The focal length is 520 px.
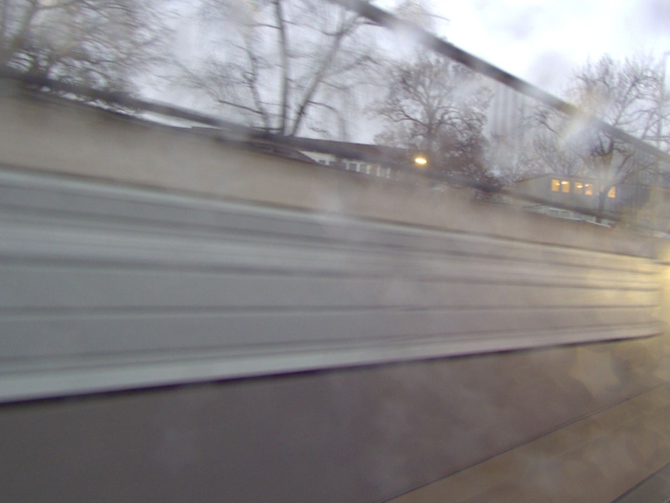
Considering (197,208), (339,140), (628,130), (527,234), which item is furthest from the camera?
(628,130)

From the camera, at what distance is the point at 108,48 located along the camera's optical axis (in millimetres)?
1985

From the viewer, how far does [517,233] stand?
21.6 meters

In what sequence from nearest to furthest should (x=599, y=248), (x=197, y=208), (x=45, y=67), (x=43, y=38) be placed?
(x=43, y=38)
(x=45, y=67)
(x=197, y=208)
(x=599, y=248)

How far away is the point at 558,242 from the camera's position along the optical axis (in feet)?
72.6

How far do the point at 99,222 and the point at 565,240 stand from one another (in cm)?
2286

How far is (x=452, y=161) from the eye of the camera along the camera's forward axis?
1937 inches

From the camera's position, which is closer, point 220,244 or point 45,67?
point 45,67

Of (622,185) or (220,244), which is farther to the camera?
(622,185)

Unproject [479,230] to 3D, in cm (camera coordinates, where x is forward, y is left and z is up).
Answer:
(1986, -561, 80)

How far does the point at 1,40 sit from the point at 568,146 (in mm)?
43049

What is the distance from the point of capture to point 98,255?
2.01 meters

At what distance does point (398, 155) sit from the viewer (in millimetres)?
49214

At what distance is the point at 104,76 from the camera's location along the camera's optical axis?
2.06 meters

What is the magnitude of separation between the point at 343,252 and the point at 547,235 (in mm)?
21244

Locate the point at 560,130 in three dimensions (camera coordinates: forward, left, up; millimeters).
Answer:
(38687, -17170, 8856)

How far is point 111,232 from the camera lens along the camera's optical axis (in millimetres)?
2053

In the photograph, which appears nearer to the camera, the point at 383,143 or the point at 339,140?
the point at 339,140

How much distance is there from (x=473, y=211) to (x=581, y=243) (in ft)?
17.1

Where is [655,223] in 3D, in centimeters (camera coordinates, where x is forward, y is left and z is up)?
(585, -369, 31)

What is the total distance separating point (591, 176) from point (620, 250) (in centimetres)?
2625

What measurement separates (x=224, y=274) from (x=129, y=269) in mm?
415

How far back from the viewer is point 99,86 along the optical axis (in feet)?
6.74
